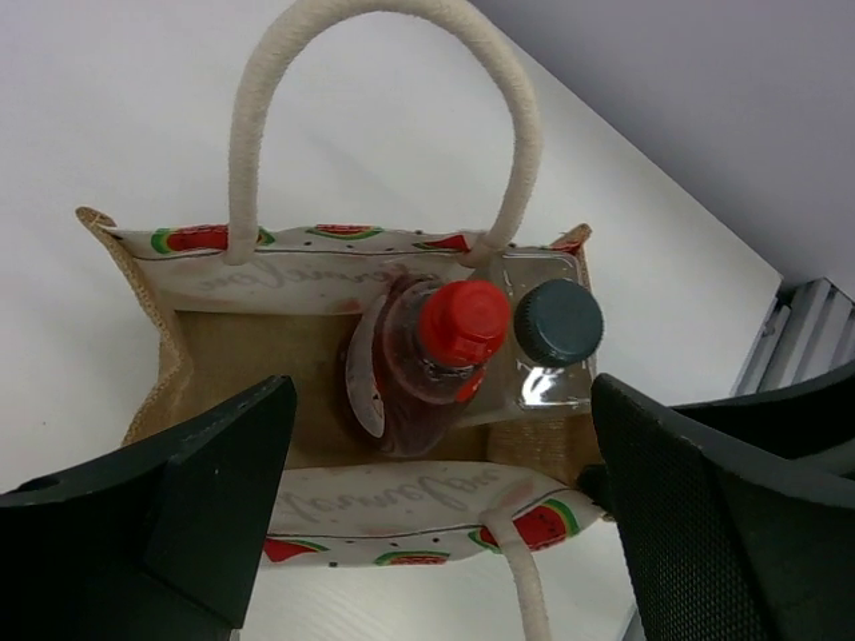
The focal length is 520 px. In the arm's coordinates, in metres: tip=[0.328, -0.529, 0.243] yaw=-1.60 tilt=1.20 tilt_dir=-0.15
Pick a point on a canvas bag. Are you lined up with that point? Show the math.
Canvas bag: at (361, 505)
Where the gripper would land if it went straight down: (378, 428)
Offset right in the picture ~ -0.002 m
Offset up in the picture ~ -0.035 m
Picture right, in the arm's axes = (cos(yaw), sin(yaw)) = (cos(-1.60), sin(-1.60)) = (-0.029, -1.000)
Picture up, in the arm's axes = (-sin(yaw), cos(yaw)) = (1.000, -0.029)
Move = offset right * picture right + offset up * picture up = -0.002 * (-0.029, -1.000) + (-0.035) * (1.000, -0.029) = (-0.035, 0.003) m
New position = tip + move = (0.328, -0.529) + (-0.035, 0.003) = (0.293, -0.526) m
Distance to move = sqrt((-0.035)**2 + 0.003**2) = 0.035 m
Lined up (within 0.02 m)? 0.035 >= 0.02, so no
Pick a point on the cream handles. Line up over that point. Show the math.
Cream handles: at (527, 124)
Where the gripper would land if it went straight down: (378, 428)
Offset right in the picture ~ 0.029 m
Offset up in the picture ~ 0.091 m
Picture right, in the arm's axes = (cos(yaw), sin(yaw)) = (cos(-1.60), sin(-1.60)) = (-0.029, -1.000)
Picture up, in the arm's axes = (-sin(yaw), cos(yaw)) = (1.000, -0.029)
Move = offset right * picture right + offset up * picture up = 0.029 * (-0.029, -1.000) + 0.091 * (1.000, -0.029) = (0.090, -0.032) m
New position = tip + move = (0.328, -0.529) + (0.090, -0.032) = (0.418, -0.561) m
Distance to move = sqrt(0.090**2 + (-0.032)**2) = 0.096 m
Lined up before the move (within 0.02 m)? 0.096 >= 0.02, so no
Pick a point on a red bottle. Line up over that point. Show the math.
Red bottle: at (461, 326)
Where the gripper would land if it went straight down: (378, 428)
Offset right in the picture ~ 0.011 m
Offset up in the picture ~ 0.023 m
Picture right, in the arm's axes = (cos(yaw), sin(yaw)) = (cos(-1.60), sin(-1.60)) = (-0.029, -1.000)
Picture up, in the arm's axes = (-sin(yaw), cos(yaw)) = (1.000, -0.029)
Move = offset right * picture right + offset up * picture up = 0.011 * (-0.029, -1.000) + 0.023 * (1.000, -0.029) = (0.023, -0.012) m
New position = tip + move = (0.328, -0.529) + (0.023, -0.012) = (0.351, -0.541) m
Distance to move = sqrt(0.023**2 + (-0.012)**2) = 0.026 m
Lined up before the move (within 0.02 m)? 0.026 >= 0.02, so no
